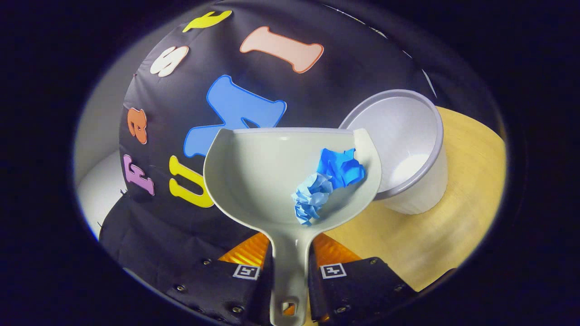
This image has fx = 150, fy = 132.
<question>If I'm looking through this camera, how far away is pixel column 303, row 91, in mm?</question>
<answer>Around 475 mm.</answer>
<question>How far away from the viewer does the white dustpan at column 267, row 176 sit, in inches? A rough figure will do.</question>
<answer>The camera is 6 in from the white dustpan at column 267, row 176.</answer>
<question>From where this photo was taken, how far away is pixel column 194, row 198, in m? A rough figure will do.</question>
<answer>Depth: 0.59 m.</answer>
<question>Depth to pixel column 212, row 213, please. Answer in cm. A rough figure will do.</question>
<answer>The depth is 64 cm.</answer>
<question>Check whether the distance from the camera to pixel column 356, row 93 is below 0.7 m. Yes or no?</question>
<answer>yes</answer>
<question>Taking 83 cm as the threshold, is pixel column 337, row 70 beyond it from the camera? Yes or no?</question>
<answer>no</answer>
